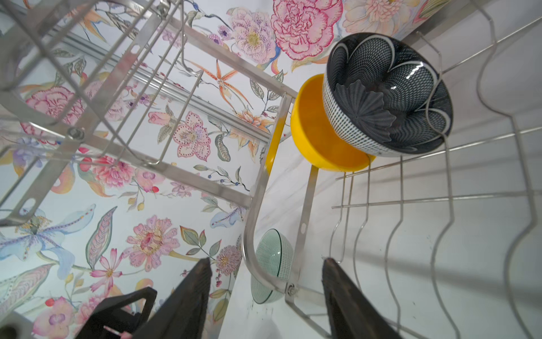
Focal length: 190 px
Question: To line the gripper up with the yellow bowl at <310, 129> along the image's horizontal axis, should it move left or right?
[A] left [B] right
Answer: B

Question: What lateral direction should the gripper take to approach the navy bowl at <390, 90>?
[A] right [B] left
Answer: A

